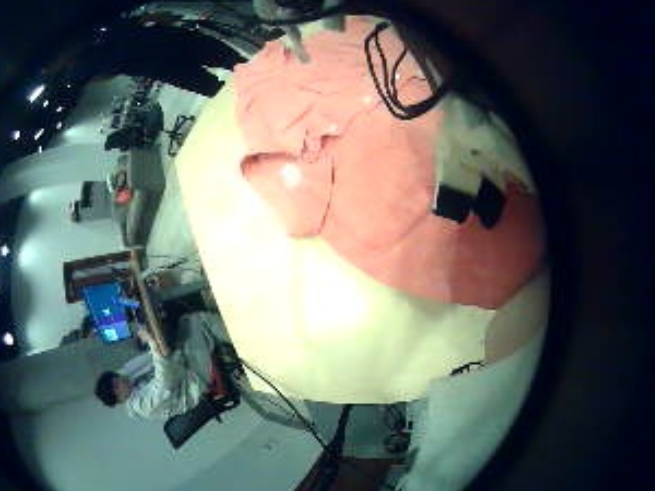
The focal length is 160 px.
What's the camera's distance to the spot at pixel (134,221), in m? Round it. 1.61 m.
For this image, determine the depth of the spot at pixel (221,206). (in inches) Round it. 12 in.
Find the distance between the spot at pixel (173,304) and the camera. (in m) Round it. 1.16 m.
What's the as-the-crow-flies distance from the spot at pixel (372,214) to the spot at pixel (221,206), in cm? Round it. 29 cm.
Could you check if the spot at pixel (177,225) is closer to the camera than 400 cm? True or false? True.
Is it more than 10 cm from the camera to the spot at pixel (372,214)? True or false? True.
